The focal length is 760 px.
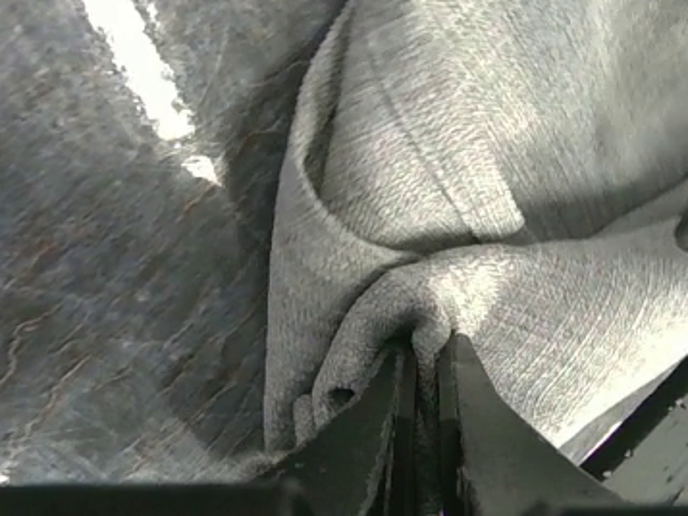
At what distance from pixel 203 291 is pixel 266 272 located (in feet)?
0.040

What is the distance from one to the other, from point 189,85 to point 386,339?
57 millimetres

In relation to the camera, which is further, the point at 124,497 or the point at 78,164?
the point at 78,164

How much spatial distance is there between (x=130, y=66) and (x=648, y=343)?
0.129 metres

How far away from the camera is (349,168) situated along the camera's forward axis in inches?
5.23

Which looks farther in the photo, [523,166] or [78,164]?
[523,166]

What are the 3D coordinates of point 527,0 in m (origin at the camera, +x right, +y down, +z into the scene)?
(0.035, -0.050, 0.142)

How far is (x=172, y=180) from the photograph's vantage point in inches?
4.69

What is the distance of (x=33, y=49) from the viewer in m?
0.100

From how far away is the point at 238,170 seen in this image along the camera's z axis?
12.5cm

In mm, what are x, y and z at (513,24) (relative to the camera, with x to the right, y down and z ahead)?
(33, -45, 143)

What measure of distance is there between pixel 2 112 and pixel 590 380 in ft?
0.406

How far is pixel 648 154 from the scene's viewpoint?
187mm

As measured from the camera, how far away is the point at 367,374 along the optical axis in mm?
138

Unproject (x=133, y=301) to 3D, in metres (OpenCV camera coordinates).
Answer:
(-0.033, 0.007, 0.124)

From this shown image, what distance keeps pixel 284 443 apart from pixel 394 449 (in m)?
0.063

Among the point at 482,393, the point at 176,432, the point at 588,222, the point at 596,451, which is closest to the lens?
the point at 482,393

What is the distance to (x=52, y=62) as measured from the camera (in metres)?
0.102

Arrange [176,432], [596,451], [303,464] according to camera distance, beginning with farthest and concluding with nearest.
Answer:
[596,451]
[176,432]
[303,464]

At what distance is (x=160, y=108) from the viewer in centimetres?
11.3

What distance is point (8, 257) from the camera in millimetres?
110

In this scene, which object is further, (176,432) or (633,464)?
(633,464)

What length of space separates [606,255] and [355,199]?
0.066 m
